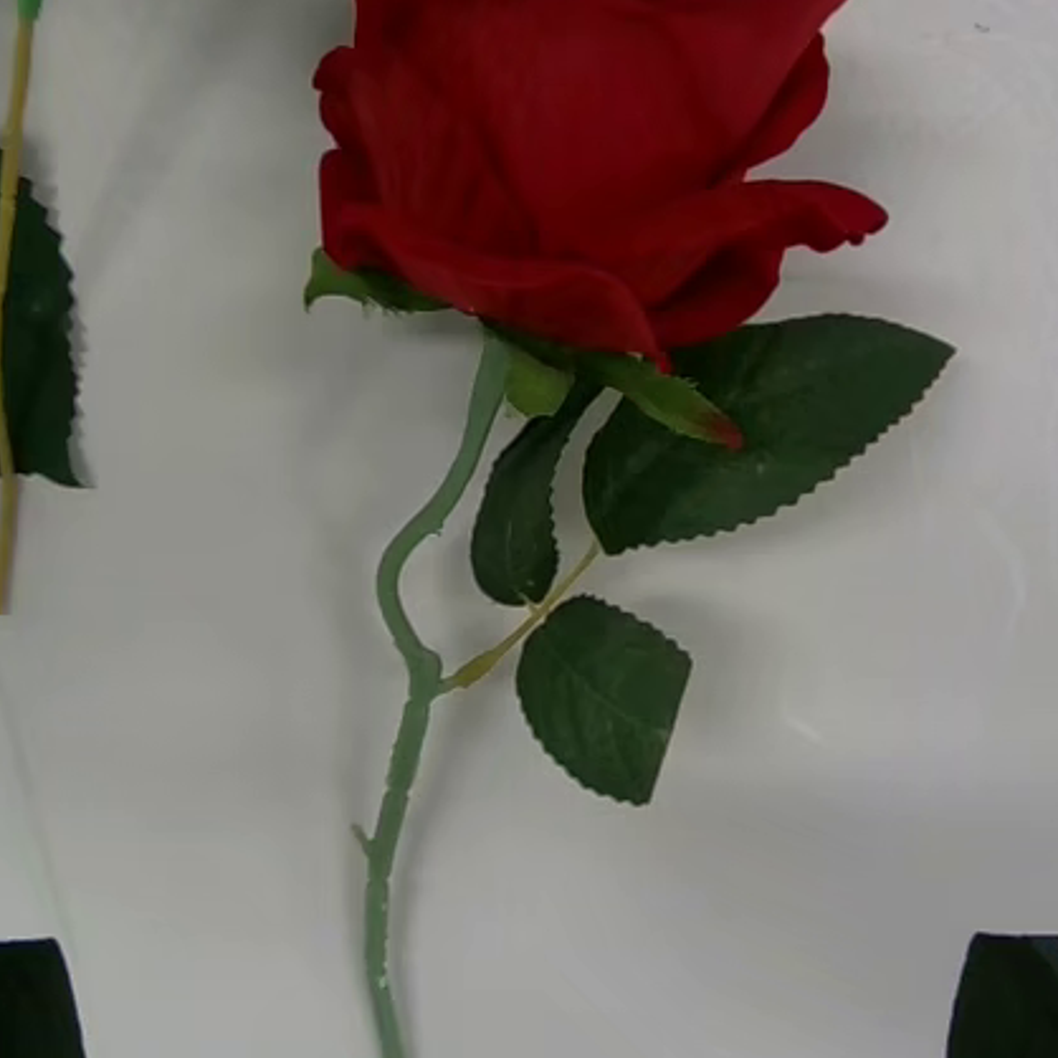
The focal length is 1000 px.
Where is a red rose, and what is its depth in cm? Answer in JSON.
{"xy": [540, 99], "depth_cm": 12.4}
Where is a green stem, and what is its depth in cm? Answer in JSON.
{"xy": [383, 836], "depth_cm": 25.2}
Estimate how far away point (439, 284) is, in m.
0.14
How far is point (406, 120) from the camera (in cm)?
13.6
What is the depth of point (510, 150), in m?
0.13
